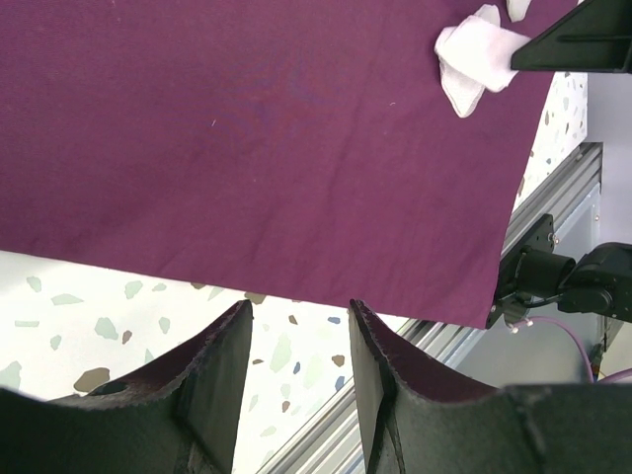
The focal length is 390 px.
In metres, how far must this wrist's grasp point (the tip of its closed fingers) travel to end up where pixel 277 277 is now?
0.148

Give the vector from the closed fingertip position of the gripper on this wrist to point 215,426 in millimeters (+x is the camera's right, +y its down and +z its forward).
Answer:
(-17, 19, -60)

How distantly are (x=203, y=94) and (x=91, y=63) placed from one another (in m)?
0.060

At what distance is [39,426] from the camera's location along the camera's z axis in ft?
0.122

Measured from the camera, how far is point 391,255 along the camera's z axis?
14.62 inches

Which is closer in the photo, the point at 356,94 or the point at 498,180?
the point at 356,94

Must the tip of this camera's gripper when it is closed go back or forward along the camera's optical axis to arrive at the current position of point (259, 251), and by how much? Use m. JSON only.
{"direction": "forward", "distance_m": 0.130}

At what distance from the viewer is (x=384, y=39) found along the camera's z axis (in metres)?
0.309

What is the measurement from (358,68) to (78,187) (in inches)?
8.41

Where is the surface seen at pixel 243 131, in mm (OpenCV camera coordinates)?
(-52, -71, 253)

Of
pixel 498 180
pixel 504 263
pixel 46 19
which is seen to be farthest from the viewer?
pixel 504 263

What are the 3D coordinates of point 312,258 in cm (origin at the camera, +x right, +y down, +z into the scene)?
(-0.8, 1.5, 31.1)

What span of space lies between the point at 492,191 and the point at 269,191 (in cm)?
30.8

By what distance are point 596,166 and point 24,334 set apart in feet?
2.615

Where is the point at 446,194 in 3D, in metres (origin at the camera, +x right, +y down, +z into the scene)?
(0.132, -0.049, 0.407)

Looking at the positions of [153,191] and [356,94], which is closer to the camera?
[153,191]

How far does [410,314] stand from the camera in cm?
41.1

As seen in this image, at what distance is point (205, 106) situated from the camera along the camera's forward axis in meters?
0.234

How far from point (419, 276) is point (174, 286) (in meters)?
0.254

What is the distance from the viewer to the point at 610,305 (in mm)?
425

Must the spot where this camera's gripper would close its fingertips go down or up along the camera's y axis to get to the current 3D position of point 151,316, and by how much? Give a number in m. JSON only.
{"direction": "down", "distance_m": 0.024}

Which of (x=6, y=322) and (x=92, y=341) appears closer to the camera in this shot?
(x=6, y=322)

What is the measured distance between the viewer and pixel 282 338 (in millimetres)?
314

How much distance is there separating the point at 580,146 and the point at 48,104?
70.7cm

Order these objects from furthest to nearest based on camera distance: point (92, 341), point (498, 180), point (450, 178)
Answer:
point (498, 180) → point (450, 178) → point (92, 341)

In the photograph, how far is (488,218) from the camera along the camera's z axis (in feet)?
1.543

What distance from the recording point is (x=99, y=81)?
7.80 inches
